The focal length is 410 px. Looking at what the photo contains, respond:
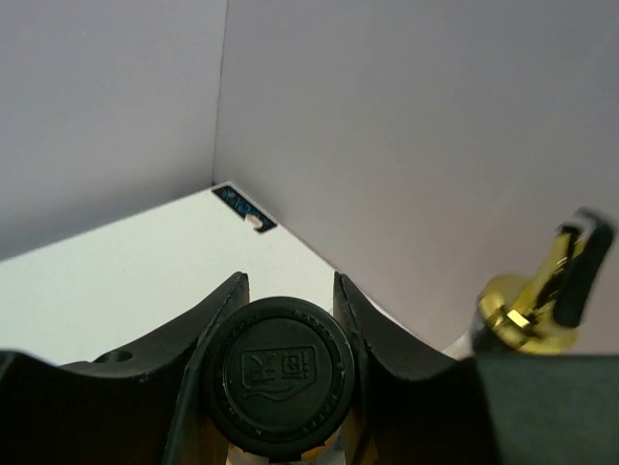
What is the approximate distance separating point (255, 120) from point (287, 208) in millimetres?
121

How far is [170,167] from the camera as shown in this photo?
570 mm

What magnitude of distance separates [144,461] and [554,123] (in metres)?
0.348

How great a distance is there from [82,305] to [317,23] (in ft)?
1.216

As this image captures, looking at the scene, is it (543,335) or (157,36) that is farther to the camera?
(157,36)

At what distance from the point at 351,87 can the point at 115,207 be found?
339mm

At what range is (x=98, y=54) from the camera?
41.6cm

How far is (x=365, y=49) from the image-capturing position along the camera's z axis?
0.397 m

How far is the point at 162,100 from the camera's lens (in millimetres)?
501

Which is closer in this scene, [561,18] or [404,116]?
[561,18]

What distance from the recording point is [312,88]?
1.495ft

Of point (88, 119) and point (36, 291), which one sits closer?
point (36, 291)

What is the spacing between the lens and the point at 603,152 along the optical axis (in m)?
0.296

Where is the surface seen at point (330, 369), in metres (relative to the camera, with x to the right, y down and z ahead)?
(0.004, 0.028, 0.085)

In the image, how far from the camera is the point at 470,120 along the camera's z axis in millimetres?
353

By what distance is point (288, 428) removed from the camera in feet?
0.261

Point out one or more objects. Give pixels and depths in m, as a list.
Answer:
- gold-spouted bottle (534, 295): 0.143 m

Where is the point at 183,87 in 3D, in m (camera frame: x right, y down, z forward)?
(-0.157, -0.180, 0.513)
